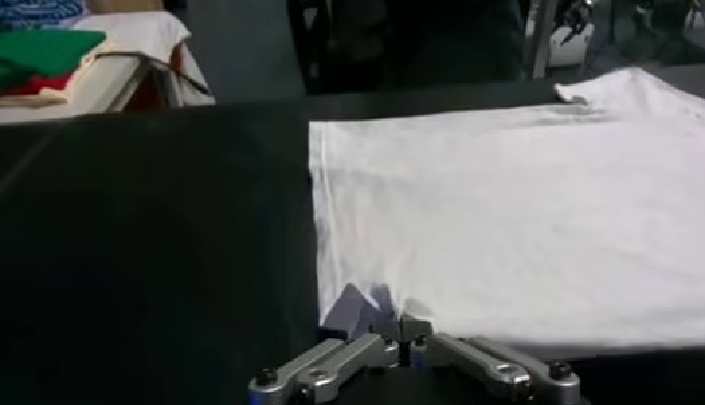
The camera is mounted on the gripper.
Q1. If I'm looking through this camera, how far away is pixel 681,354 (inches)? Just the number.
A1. 10.7

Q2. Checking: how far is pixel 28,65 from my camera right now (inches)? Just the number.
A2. 25.4

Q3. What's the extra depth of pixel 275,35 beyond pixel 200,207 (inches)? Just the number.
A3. 126.0

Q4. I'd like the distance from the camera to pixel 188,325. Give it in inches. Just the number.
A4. 12.7

